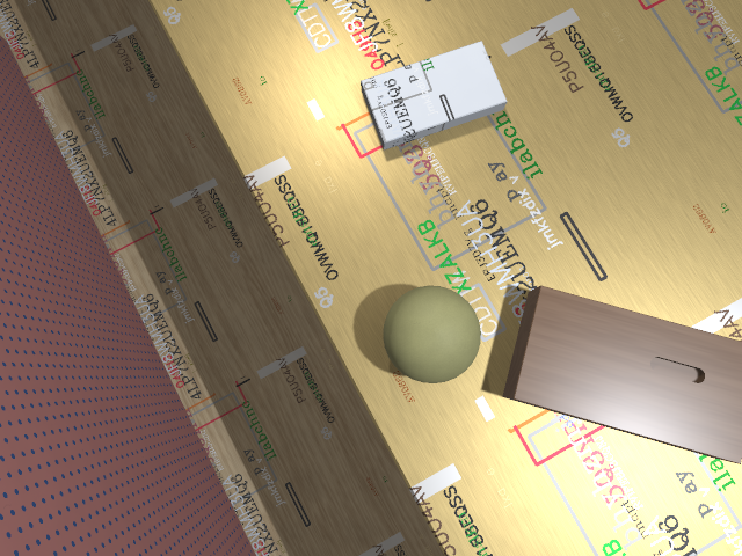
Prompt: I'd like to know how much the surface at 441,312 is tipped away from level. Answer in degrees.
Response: Roughly 22°.

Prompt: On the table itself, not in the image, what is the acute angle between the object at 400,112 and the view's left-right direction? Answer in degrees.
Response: Roughly 20°.

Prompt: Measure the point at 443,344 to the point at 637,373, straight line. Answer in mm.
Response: Roughly 139 mm.

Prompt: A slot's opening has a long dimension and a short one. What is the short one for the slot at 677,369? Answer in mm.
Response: Roughly 10 mm.

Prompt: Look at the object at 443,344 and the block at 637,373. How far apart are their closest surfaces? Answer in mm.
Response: Roughly 31 mm.

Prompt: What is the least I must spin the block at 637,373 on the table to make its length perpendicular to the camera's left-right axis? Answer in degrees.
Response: Roughly 74°.

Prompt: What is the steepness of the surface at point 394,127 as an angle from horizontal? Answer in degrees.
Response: Roughly 0°.

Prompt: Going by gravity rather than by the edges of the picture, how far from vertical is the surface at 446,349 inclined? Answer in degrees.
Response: Roughly 66°.

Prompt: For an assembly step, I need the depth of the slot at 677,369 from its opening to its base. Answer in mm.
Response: Roughly 5 mm.

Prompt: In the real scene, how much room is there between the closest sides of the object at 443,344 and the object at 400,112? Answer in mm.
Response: Roughly 117 mm.

